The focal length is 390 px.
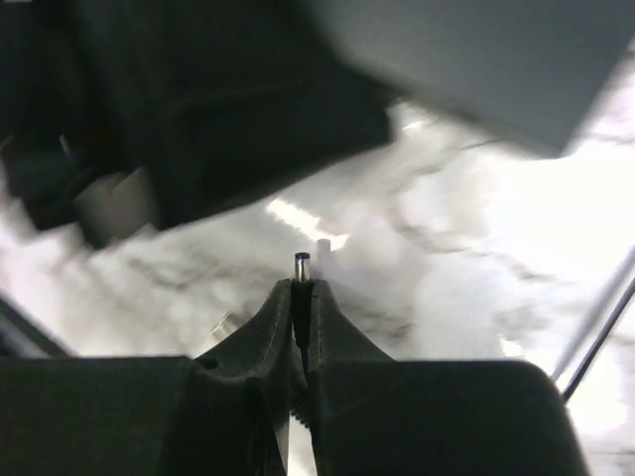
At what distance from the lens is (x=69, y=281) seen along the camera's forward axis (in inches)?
7.51

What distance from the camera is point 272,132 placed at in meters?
0.093

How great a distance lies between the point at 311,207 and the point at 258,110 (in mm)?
62

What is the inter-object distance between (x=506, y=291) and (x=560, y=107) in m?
0.061

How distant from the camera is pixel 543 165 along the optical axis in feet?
0.405

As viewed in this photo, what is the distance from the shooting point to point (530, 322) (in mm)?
133

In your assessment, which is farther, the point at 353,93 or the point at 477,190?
the point at 477,190

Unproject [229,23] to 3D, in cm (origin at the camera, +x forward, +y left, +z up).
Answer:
(8.2, 1.9, 4.6)

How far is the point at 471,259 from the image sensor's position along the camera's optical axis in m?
0.135

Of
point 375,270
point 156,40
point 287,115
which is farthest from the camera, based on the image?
point 375,270

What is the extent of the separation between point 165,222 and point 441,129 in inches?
3.75

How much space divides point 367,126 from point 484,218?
0.052 metres

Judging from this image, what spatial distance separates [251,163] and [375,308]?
82 mm

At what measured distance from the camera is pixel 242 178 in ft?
0.286

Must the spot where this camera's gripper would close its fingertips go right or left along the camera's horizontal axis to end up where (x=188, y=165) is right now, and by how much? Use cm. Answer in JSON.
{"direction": "left", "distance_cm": 2.0}

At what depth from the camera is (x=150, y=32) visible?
6.8 centimetres

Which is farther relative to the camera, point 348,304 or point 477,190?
point 348,304

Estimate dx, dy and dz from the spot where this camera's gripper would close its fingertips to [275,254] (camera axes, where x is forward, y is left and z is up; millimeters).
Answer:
(7, 12, 14)

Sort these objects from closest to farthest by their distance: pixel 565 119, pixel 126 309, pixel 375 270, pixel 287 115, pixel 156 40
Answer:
pixel 156 40 → pixel 287 115 → pixel 565 119 → pixel 375 270 → pixel 126 309

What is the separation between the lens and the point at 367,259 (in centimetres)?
14.5

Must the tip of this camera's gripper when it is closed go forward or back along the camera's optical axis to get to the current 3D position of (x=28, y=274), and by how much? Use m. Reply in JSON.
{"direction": "forward", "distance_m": 0.049}

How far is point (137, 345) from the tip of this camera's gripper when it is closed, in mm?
94

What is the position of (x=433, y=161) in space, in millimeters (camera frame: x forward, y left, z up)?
(133, -39, 27)

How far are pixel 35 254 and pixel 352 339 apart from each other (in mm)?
185

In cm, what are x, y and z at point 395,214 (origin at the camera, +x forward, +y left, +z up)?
(14.0, -2.7, 0.9)

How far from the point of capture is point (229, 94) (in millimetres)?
83

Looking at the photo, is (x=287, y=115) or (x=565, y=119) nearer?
(x=287, y=115)
